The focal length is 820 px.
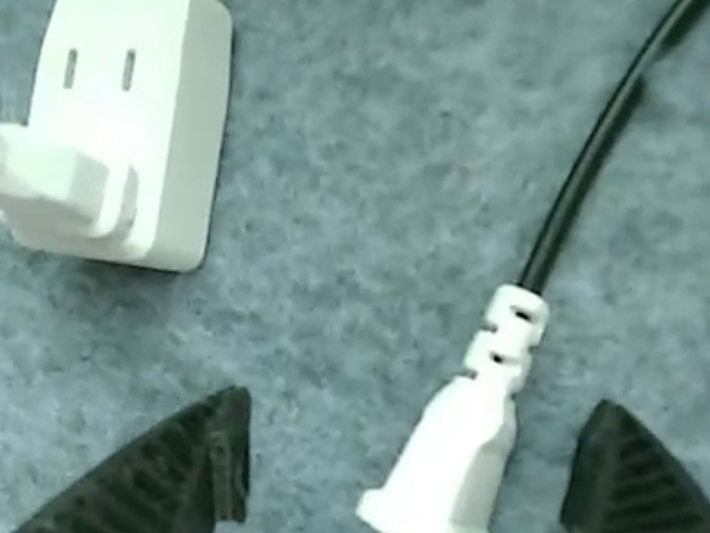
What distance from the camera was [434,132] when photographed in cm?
13.3

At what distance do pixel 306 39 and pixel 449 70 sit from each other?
26mm

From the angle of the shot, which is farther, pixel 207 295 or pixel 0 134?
pixel 207 295

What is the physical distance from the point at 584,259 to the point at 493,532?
4.2 cm

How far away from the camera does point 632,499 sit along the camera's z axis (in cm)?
10.3

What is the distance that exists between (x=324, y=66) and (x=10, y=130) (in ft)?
0.175

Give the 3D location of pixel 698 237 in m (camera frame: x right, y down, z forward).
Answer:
(0.048, -0.004, 0.118)

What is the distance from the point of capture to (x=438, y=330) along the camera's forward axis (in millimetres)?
129

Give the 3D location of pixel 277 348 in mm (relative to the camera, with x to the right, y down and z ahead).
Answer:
(-13, 14, 138)

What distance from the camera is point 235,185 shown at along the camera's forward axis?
14.4 cm

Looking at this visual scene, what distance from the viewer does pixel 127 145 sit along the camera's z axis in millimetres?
128

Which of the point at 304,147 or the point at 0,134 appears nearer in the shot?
the point at 0,134

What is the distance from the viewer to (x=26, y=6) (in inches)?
6.42

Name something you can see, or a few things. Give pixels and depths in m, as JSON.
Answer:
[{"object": "loose white two-prong plug", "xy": [451, 466], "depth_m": 0.109}]

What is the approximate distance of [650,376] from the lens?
119mm

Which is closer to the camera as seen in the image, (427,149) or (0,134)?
(0,134)

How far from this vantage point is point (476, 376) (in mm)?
115

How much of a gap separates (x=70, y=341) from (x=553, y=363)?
0.285ft
